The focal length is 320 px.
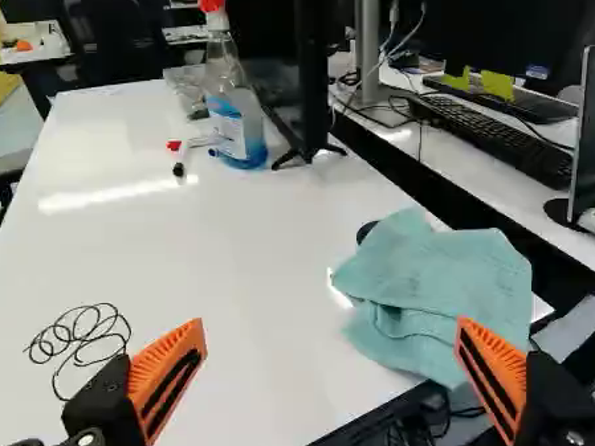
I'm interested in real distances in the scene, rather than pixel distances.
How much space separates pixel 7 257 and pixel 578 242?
77.1 centimetres

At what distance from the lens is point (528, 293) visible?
31.5cm

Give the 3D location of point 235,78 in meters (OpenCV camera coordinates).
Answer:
(-0.099, -0.234, 0.557)

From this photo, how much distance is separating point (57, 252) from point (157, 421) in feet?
1.36

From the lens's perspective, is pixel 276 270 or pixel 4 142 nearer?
pixel 276 270

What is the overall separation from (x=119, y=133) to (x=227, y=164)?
31.1 centimetres

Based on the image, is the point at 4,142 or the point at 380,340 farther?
the point at 4,142

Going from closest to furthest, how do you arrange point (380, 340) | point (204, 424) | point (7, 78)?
1. point (204, 424)
2. point (380, 340)
3. point (7, 78)

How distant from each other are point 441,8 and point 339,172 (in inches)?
15.58

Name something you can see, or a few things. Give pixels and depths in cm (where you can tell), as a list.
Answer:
- green towel (441,297): 28.7 cm
- thin black wire coil (82,338)
- white table (168,257): 43.0 cm
- small marker (179,160): 63.7 cm
- spray bottle (235,110): 55.7 cm

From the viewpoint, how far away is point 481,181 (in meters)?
0.54

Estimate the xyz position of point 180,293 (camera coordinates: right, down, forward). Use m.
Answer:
(-0.135, 0.083, 0.376)

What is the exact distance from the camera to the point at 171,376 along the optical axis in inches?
5.64

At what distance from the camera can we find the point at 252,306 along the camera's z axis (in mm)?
354

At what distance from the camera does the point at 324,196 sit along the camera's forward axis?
20.93 inches

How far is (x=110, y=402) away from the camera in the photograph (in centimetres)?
11.0

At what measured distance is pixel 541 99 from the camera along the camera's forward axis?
831 millimetres

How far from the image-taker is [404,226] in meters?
0.38
